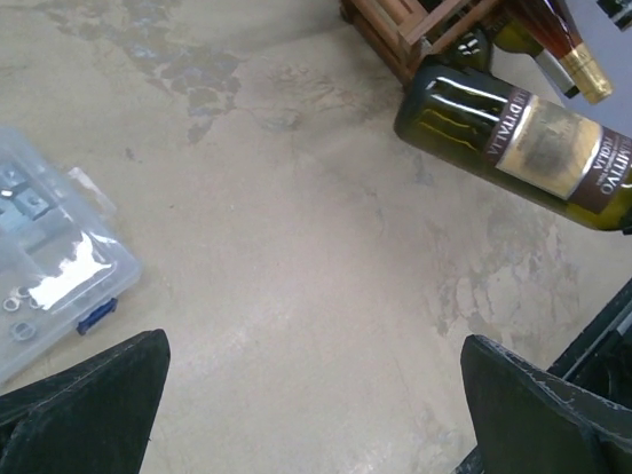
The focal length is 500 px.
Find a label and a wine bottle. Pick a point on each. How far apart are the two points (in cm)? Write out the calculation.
Label: pixel (552, 149), depth ≈ 35.9 cm
Wine bottle: pixel (519, 141), depth ≈ 36.0 cm
Offset in the image plane ≈ 2.5 cm
Depth offset = 36.0 - 35.9 = 0.1 cm
Total distance = √(offset in the image plane² + depth offset²) = √(2.5² + 0.1²) = 2.5 cm
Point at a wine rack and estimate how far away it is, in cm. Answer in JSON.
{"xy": [408, 32], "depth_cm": 36.5}
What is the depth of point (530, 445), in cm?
9.5
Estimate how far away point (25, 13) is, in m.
0.40
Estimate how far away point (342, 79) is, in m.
0.55
